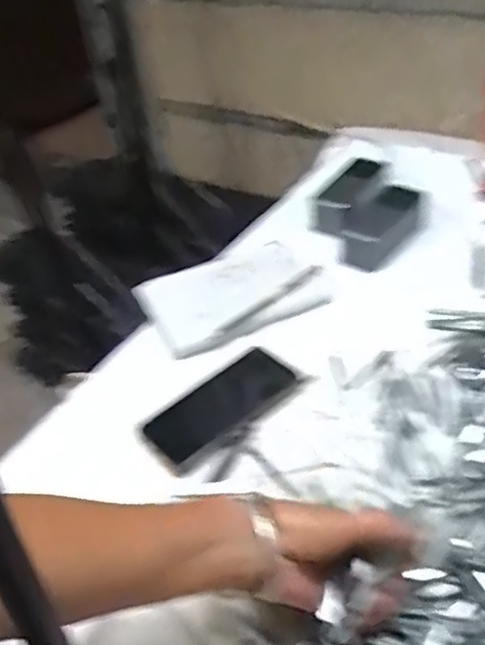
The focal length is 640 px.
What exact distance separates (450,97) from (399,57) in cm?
10.8

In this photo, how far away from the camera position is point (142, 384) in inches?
25.86

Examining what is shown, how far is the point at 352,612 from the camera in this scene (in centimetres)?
42.7

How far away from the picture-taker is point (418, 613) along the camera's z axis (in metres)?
0.47

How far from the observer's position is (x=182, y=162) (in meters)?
1.51

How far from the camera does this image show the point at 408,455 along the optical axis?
0.58m

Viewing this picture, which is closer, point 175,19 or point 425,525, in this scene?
point 425,525

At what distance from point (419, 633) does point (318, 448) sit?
18.0 centimetres

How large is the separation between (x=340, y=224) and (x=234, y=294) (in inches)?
7.19

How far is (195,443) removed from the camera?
1.978 feet

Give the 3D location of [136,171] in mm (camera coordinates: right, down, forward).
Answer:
(-255, -363, 1521)

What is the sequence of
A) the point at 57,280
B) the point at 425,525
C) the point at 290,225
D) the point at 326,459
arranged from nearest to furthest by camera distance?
the point at 425,525 < the point at 326,459 < the point at 290,225 < the point at 57,280

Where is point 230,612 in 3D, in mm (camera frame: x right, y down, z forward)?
(-9, 211, 474)

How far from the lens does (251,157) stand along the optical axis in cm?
152.8

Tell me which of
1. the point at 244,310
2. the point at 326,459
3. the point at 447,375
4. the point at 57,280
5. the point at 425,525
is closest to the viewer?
the point at 425,525

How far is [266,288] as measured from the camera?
0.74 meters

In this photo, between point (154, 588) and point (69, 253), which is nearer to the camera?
point (154, 588)

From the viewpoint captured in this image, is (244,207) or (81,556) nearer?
(81,556)

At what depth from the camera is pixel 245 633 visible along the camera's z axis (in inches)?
18.37

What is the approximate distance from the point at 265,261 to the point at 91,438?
31.0 cm

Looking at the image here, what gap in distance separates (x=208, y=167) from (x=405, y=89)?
0.61 metres

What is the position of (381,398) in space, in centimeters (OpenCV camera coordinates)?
(13.6, 7.5, 63.1)

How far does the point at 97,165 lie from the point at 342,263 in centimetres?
89.2
